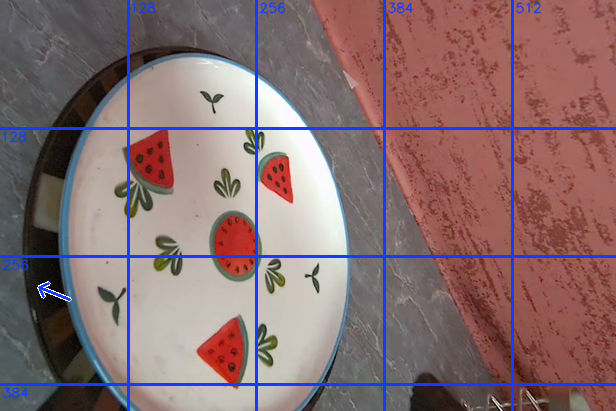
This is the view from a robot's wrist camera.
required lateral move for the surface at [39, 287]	Left.
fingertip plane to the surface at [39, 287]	3 inches.
